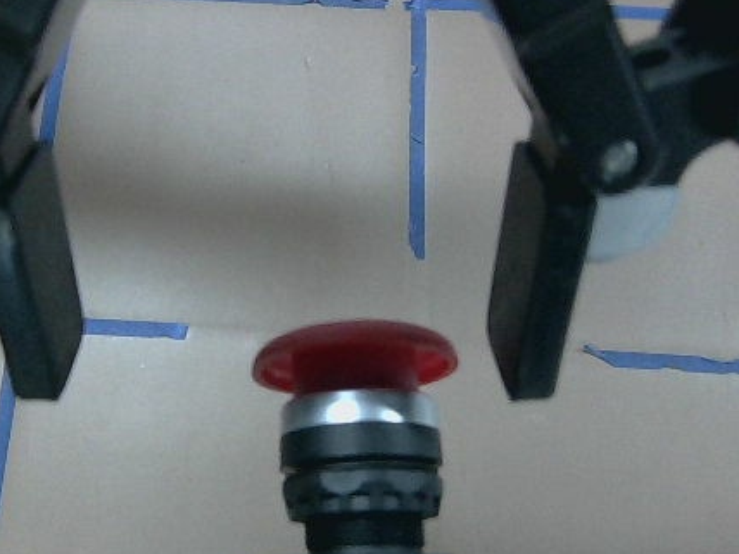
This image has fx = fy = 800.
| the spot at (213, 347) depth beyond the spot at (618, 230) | 352 mm |
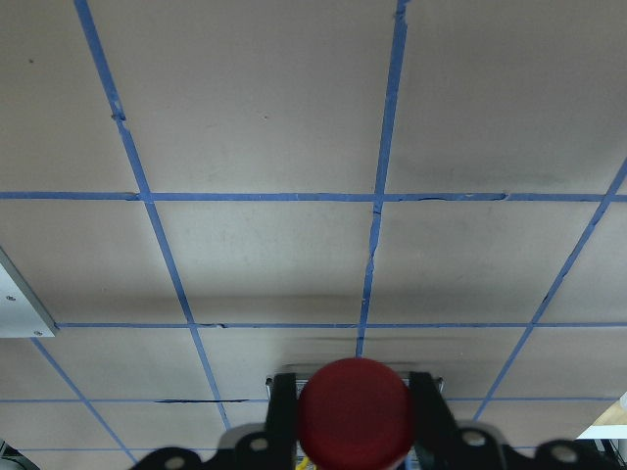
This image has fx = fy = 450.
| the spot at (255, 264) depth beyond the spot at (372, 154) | 113 mm |
